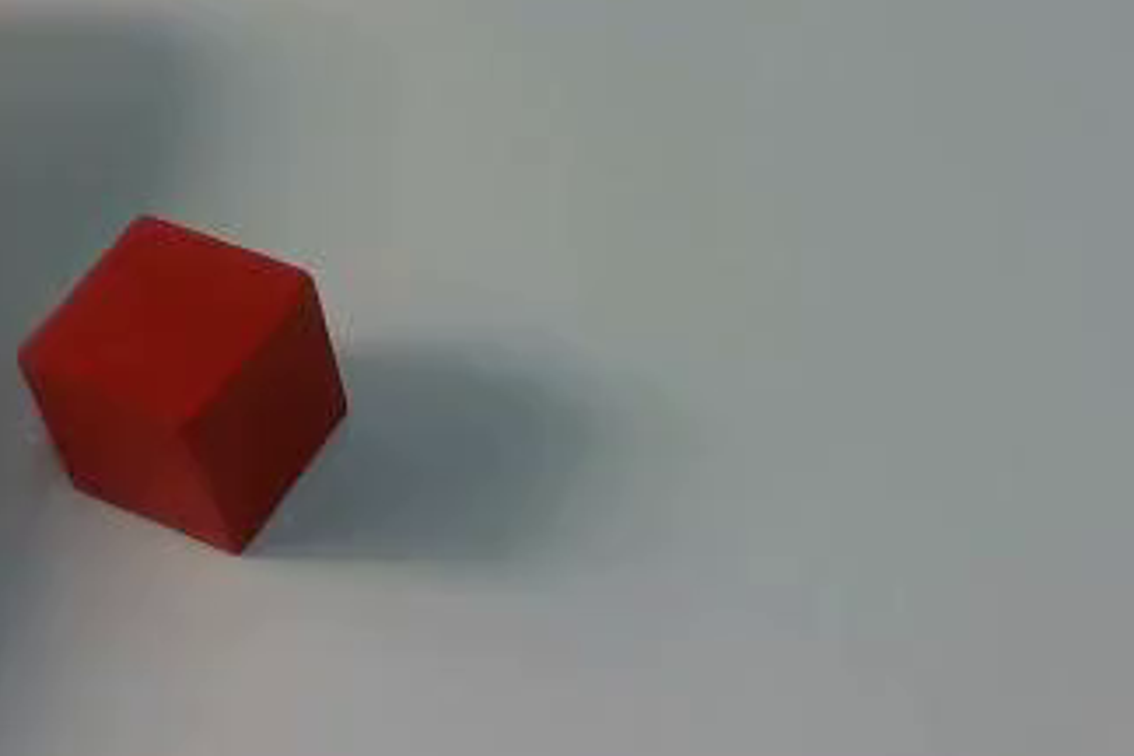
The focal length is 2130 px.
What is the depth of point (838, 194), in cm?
55.2
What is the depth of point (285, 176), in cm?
57.7
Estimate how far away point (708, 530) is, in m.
0.488
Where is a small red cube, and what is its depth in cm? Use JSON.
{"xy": [183, 376], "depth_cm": 46.9}
